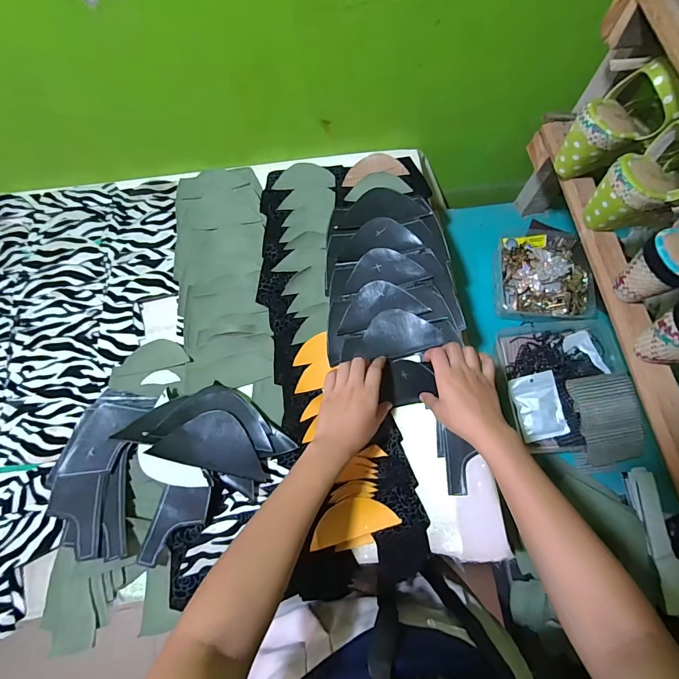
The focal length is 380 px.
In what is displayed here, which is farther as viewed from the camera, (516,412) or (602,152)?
(516,412)

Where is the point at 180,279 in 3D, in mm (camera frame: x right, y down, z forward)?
(-233, -91, 579)

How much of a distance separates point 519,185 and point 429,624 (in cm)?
71.7

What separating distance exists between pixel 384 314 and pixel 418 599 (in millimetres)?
406

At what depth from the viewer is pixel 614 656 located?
29.1 centimetres

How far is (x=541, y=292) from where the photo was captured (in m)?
0.629

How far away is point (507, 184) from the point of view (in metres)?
0.716

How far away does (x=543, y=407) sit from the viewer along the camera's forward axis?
22.61 inches

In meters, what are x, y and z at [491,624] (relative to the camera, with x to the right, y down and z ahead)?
(0.198, 0.364, 0.499)

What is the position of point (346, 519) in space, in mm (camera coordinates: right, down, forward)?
(11, 219, 483)

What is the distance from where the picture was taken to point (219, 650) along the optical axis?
0.287 metres

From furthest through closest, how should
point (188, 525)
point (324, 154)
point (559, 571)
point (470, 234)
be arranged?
point (470, 234)
point (324, 154)
point (188, 525)
point (559, 571)

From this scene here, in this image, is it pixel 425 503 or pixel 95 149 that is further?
pixel 95 149

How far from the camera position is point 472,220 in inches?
29.54

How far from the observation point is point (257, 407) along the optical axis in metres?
0.526

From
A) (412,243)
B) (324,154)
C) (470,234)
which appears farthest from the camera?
(470,234)

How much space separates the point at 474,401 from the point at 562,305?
13.00 inches

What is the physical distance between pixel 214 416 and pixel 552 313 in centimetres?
55.4

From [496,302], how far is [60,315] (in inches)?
27.75

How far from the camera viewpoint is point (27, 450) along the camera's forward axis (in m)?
0.534

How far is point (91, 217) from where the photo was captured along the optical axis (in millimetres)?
631

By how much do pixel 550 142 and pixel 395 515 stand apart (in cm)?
54.8

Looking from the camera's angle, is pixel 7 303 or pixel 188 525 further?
pixel 7 303
